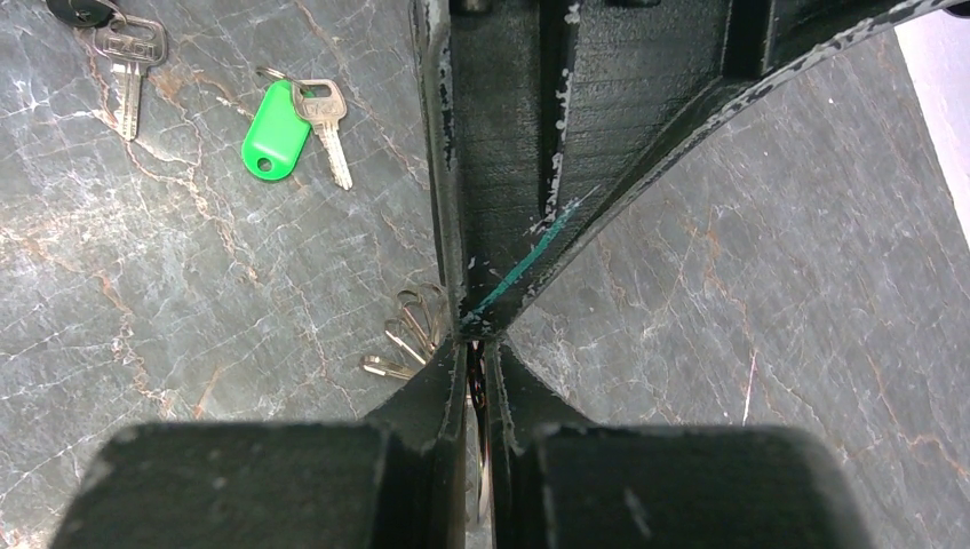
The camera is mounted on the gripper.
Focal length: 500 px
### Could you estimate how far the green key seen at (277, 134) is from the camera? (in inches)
Approx. 8.5 inches

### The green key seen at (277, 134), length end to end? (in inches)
Approx. 1.4 inches

